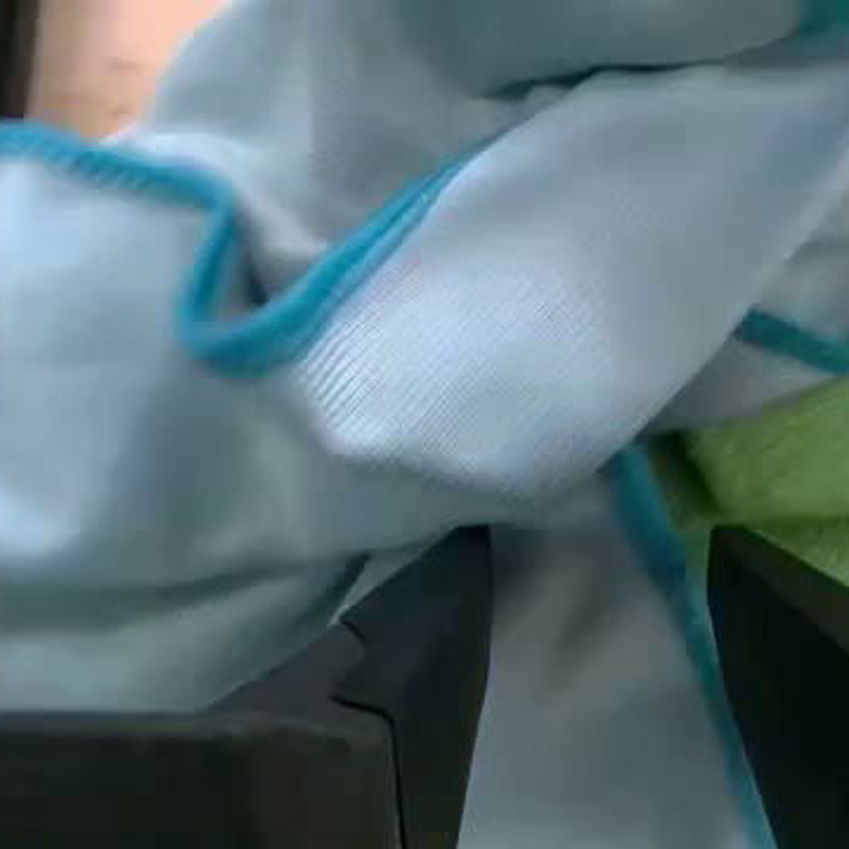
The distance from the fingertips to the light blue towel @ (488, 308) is 42 millimetres.
